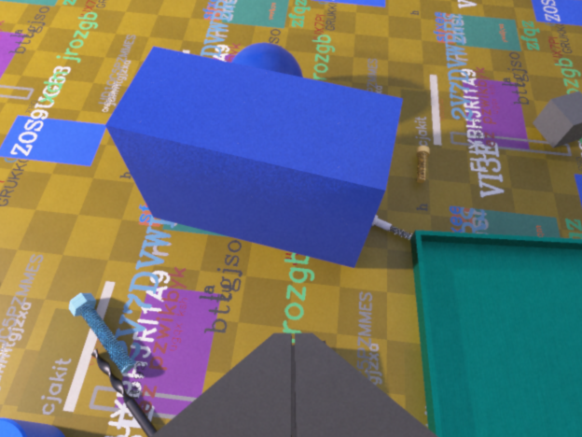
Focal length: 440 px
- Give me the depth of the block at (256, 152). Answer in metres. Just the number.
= 0.208
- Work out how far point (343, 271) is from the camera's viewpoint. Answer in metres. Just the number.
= 0.281
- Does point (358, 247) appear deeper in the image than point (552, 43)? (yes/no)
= No
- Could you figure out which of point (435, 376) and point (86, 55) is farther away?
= point (86, 55)
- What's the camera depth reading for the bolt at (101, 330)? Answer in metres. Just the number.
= 0.250
